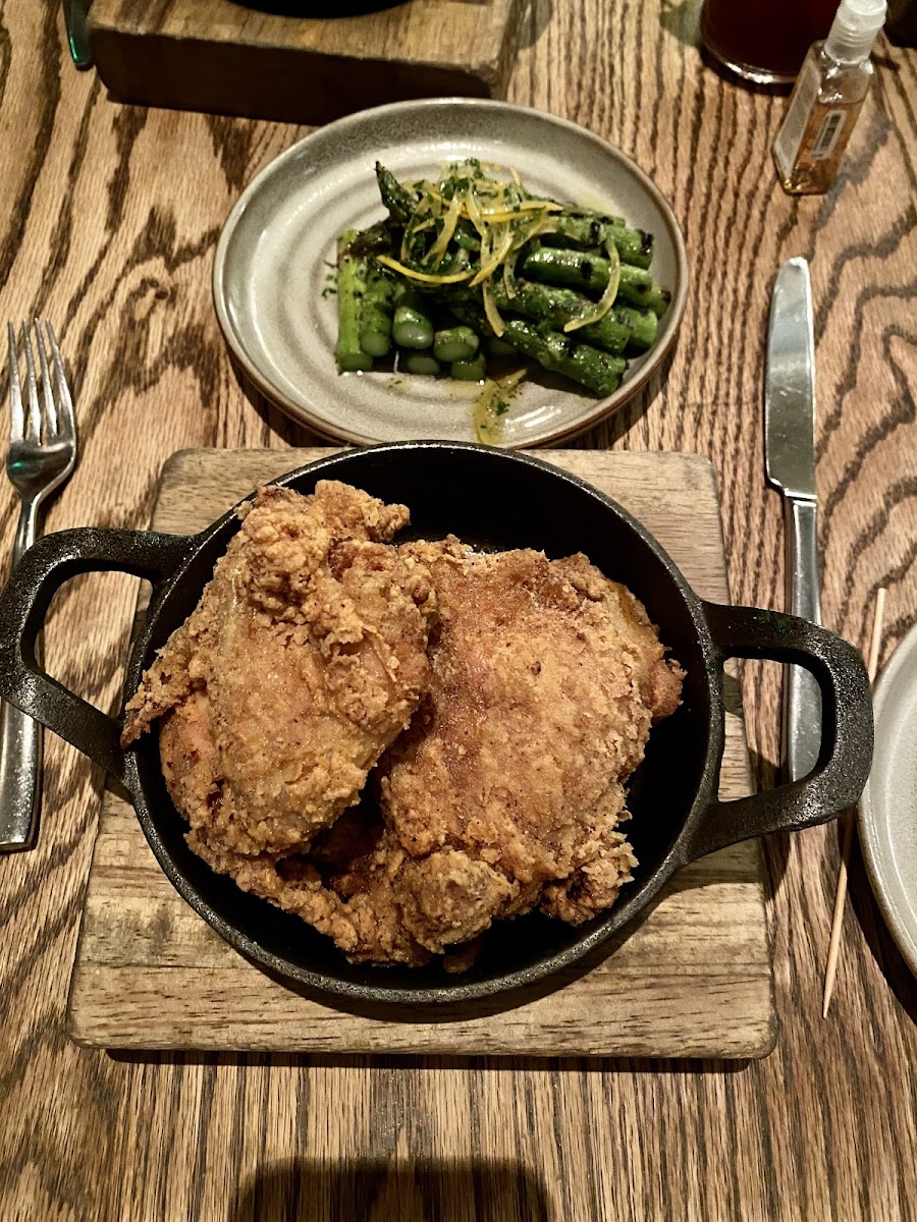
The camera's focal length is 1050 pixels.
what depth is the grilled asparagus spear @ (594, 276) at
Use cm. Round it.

42 centimetres

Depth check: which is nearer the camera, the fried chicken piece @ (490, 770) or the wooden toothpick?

The fried chicken piece

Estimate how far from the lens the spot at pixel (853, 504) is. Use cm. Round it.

41 centimetres

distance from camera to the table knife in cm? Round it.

41 centimetres

